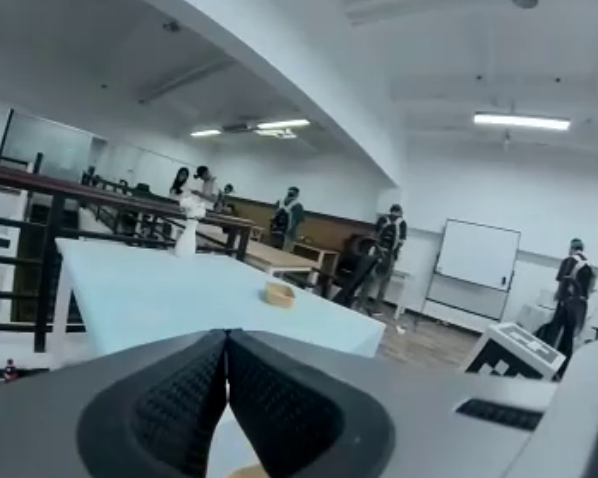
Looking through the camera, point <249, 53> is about 1.53 metres away.
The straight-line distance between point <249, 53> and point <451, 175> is 4.17 metres.
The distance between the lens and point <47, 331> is 0.87 metres.
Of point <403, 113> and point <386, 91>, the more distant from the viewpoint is point <403, 113>.
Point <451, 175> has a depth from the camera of 4.43 metres.
